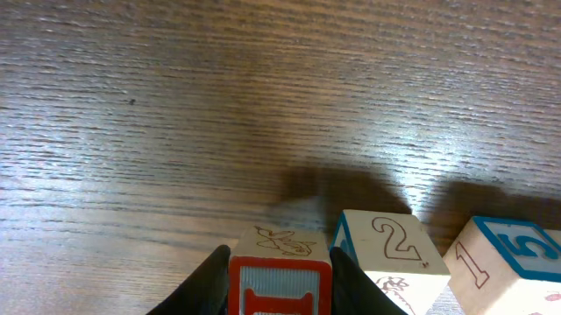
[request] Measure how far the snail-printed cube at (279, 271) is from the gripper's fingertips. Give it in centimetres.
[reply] about 1.7 centimetres
